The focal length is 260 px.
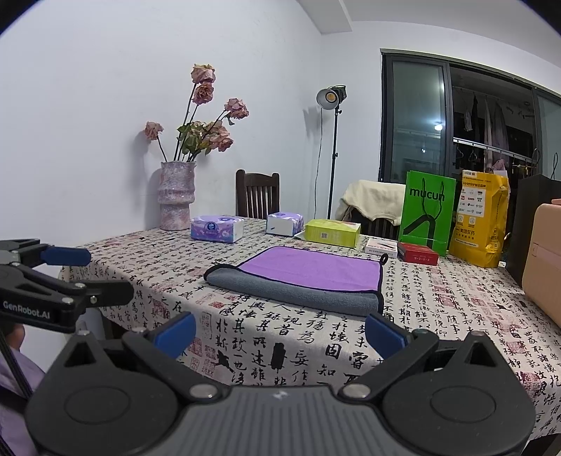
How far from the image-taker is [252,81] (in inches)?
48.83

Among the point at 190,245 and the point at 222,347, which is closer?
the point at 222,347

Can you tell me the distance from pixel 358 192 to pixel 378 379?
1.707 meters

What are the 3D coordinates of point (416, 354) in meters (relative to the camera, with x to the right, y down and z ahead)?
(0.043, 0.032, 0.070)

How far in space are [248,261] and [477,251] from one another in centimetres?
72.2

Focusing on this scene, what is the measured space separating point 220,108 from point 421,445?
1.297 metres

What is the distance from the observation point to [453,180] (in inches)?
27.85

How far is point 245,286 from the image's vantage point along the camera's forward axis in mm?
422

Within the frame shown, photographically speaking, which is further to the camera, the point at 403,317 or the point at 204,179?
the point at 204,179

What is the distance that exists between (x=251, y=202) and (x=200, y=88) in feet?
2.733

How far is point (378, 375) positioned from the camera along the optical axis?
0.062 metres

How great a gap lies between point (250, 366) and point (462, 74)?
2.973 meters

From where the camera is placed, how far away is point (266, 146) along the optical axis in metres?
1.513

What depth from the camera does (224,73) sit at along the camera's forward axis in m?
1.024

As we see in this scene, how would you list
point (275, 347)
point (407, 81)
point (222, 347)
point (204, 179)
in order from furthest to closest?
point (407, 81) → point (204, 179) → point (222, 347) → point (275, 347)

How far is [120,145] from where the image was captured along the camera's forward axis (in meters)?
0.672

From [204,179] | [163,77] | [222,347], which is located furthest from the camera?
[204,179]

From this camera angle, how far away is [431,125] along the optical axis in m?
1.883

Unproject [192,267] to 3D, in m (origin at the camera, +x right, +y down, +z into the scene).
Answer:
(-0.186, 0.030, 0.521)

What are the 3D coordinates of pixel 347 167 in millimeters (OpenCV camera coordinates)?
(581, -749, 2158)

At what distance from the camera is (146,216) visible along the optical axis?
0.846 meters

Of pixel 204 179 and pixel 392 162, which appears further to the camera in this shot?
pixel 392 162

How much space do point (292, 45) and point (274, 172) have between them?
1.069 metres
